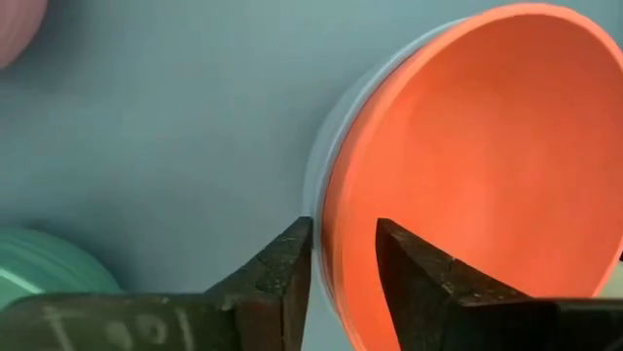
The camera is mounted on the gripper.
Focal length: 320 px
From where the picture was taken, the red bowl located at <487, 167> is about 18.4 cm away.
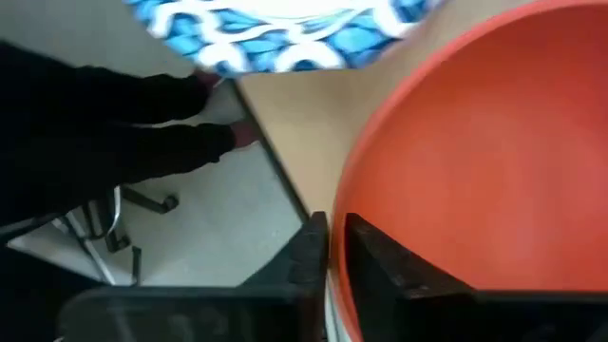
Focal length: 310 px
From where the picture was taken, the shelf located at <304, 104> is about 18.8 cm away.
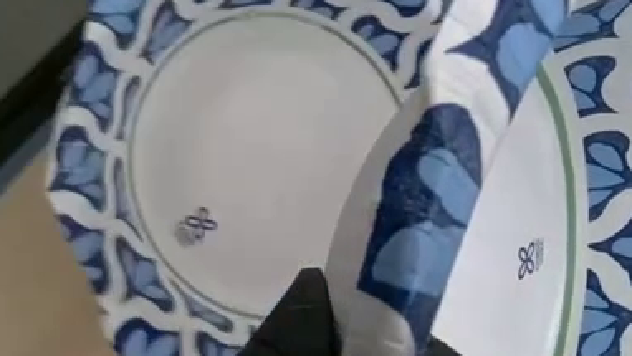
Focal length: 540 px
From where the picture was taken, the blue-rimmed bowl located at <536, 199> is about 17.6 cm away.
